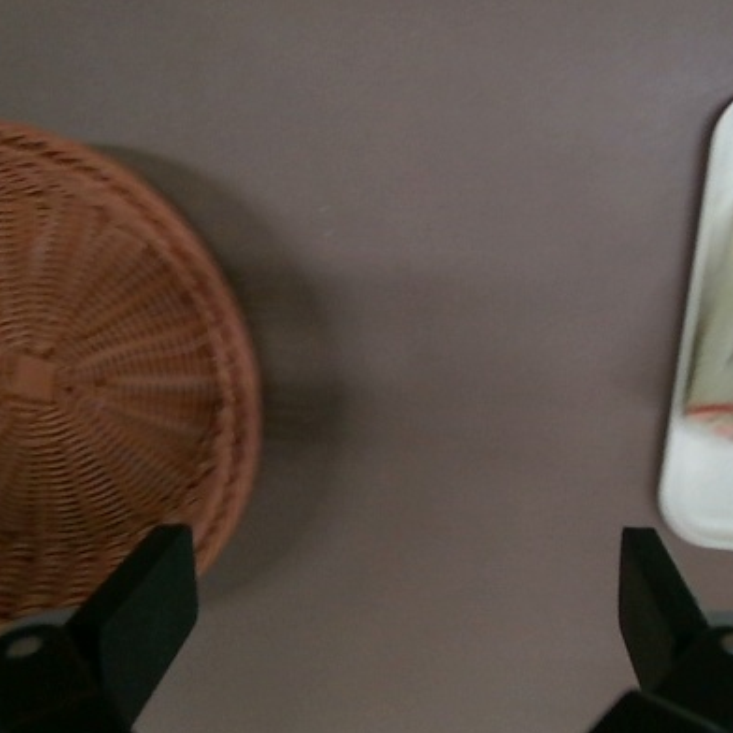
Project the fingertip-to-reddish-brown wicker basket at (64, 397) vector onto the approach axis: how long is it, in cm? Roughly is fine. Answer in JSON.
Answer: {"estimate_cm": 26}
